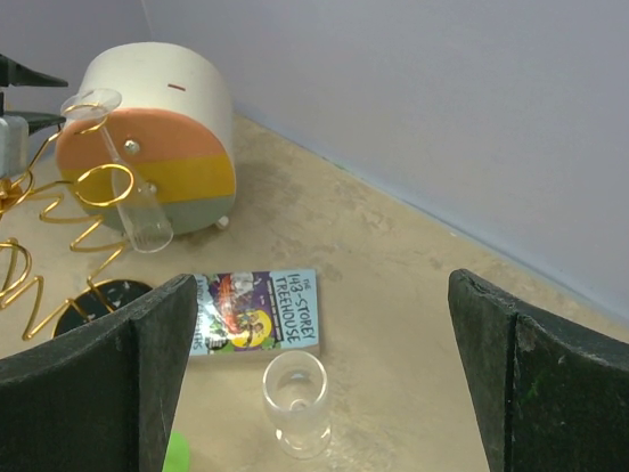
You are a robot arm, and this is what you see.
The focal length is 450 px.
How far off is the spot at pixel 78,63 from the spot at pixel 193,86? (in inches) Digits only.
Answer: 17
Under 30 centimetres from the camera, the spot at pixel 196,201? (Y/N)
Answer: N.
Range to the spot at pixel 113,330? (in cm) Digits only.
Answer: 10
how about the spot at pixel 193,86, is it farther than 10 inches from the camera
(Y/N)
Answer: Y.
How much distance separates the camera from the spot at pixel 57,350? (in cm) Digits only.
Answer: 9
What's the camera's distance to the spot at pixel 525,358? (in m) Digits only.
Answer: 0.09
